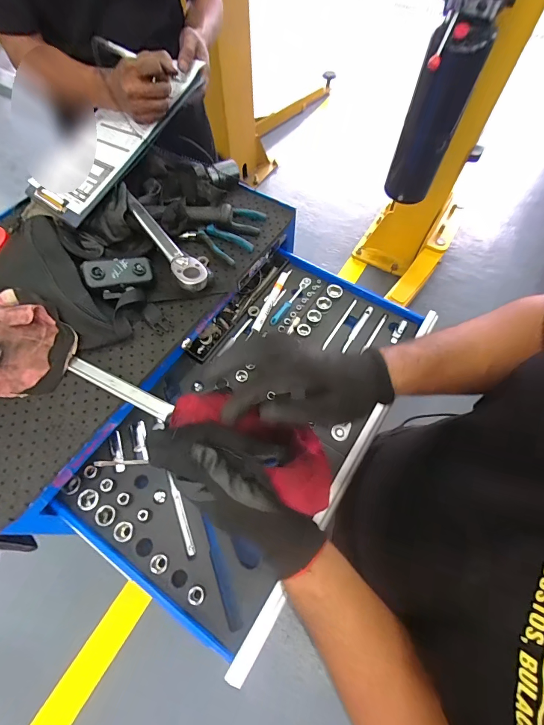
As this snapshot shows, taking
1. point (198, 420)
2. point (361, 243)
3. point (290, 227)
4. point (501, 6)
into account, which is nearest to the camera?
point (198, 420)

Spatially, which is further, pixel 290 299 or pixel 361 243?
pixel 361 243

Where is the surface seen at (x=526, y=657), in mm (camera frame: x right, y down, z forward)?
(130, 151, 174)

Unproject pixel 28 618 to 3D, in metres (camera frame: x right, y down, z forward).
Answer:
(-0.904, 0.950, 1.263)

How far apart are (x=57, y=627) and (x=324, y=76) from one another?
316.9 centimetres

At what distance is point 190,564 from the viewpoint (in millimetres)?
457

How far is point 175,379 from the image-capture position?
585mm

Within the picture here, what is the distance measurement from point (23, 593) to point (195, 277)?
1505mm

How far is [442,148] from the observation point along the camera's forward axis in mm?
1450

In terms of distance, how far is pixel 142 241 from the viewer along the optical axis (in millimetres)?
581

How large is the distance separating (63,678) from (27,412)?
1.33 metres

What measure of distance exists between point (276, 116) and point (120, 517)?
2.77 metres

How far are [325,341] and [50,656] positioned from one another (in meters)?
1.58

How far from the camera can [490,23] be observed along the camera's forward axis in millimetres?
928

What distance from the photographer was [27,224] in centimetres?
54.9

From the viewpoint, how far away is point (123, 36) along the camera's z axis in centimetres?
74.0

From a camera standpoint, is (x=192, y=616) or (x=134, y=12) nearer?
(x=192, y=616)

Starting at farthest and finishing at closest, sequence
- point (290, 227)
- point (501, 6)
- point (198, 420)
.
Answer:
point (501, 6) → point (290, 227) → point (198, 420)

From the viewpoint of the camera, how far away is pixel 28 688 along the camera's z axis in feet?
3.97

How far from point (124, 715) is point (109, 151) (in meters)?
1.74

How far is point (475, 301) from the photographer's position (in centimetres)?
184.6

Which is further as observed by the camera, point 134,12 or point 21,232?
point 134,12

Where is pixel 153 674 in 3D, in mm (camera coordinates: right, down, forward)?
(-456, 1201, 1310)
